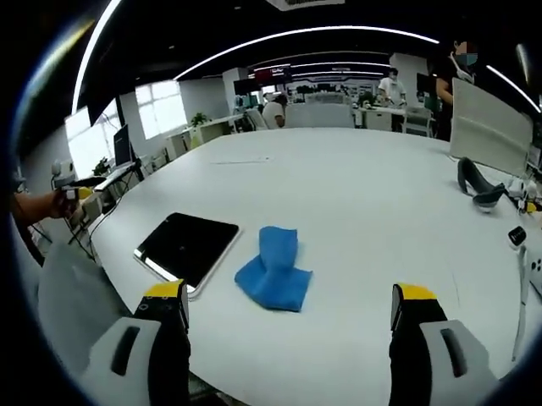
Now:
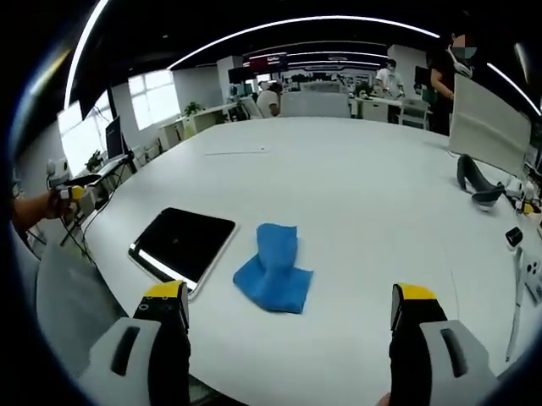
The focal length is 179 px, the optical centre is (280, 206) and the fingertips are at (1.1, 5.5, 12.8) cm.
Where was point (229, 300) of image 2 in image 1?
[230, 299]
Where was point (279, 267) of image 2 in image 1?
[279, 266]
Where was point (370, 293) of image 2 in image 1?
[369, 293]
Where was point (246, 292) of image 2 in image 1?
[247, 290]
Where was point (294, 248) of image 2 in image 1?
[294, 249]
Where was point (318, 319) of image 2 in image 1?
[318, 318]
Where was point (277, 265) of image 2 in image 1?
[277, 264]
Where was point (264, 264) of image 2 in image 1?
[265, 263]
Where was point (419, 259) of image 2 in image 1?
[420, 260]
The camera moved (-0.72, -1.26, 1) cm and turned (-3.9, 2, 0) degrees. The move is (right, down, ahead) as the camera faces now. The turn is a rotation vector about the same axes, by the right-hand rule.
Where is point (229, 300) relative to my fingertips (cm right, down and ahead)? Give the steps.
Match in image 1: (230, 299)
Lens distortion: large, but it has little effect on this depth
Corrected for the turn = (230, 299) rotated by (3.9, -2, 0) degrees = (225, 285)
Disparity in y = 285 - 300 = -15 px
Pixels from centre = 285 - 206 = 79 px
Depth = (focal length * move down - pixels from centre * move ahead) / disparity = (179 * (-1.26) - 79 * 1) / (-15) = (-225.54 - 79) / (-15) = -304.54 / (-15) = 20.3 cm
Right of the camera ~ -6.6 cm
Down from the camera ~ 12.4 cm
From the fingertips = (right, down, depth) - fingertips = (-6.6, 12.4, 20.3) - (1.1, 5.5, 12.8) = (-7.7, 6.9, 7.5) cm
Between the fingers? no
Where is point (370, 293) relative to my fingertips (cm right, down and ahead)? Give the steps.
Match in image 1: (369, 293)
Lens distortion: large, but it has little effect on this depth
Corrected for the turn = (369, 293) rotated by (3.9, -2, 0) degrees = (359, 277)
Disparity in y = 277 - 293 = -16 px
Pixels from centre = 277 - 206 = 71 px
Depth = (focal length * move down - pixels from centre * move ahead) / disparity = (179 * (-1.26) - 71 * 1) / (-16) = (-225.54 - 71) / (-16) = -296.54 / (-16) = 18.5 cm
Right of the camera ~ 11.3 cm
Down from the camera ~ 10.9 cm
From the fingertips = (right, down, depth) - fingertips = (11.3, 10.9, 18.5) - (1.1, 5.5, 12.8) = (10.2, 5.4, 5.7) cm
Between the fingers? no
